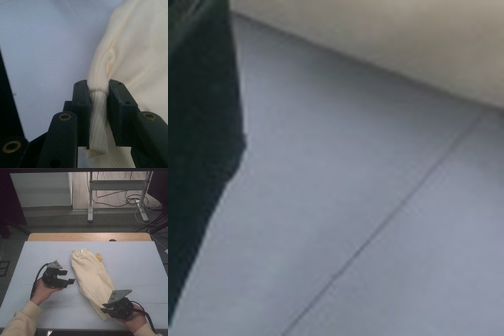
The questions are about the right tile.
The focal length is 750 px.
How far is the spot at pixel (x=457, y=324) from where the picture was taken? The spot at pixel (x=457, y=324) sits about 16.6 cm away.
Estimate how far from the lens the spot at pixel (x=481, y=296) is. Close to 16.9 cm.
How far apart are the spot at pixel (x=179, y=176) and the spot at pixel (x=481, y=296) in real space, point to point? My estimate is 9.5 cm.
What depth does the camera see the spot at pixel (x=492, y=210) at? Roughly 17.7 cm from the viewpoint.
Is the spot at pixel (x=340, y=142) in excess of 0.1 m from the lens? yes
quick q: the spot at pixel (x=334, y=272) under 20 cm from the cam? yes
